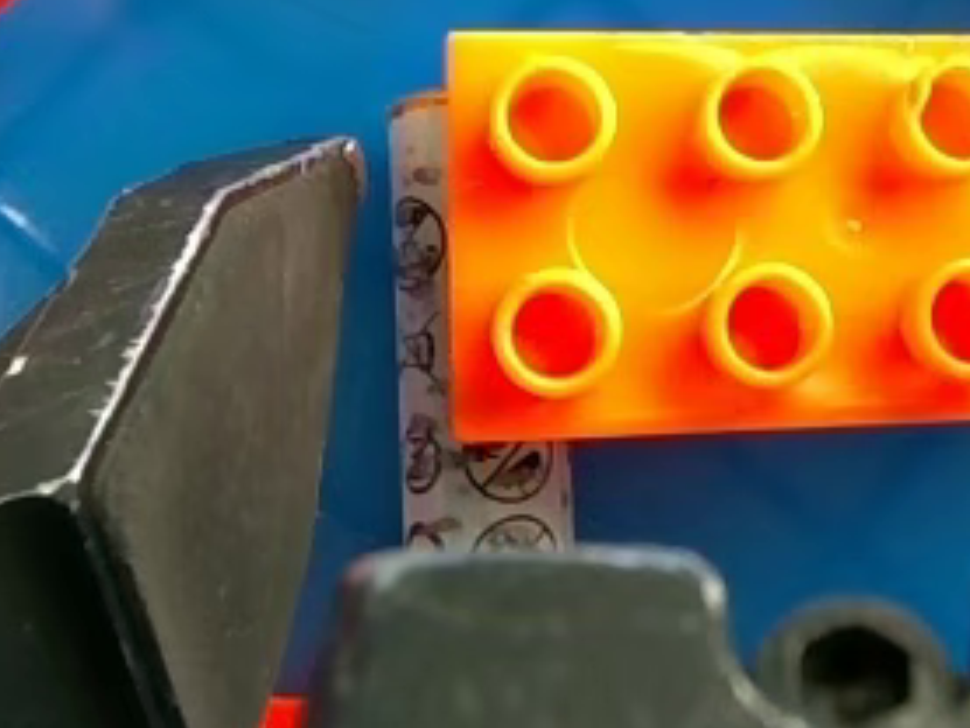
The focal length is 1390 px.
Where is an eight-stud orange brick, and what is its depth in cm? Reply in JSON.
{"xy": [831, 278], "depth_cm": 10.2}
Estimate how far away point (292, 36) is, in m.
0.12
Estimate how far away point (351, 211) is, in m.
0.11
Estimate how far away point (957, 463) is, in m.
0.12
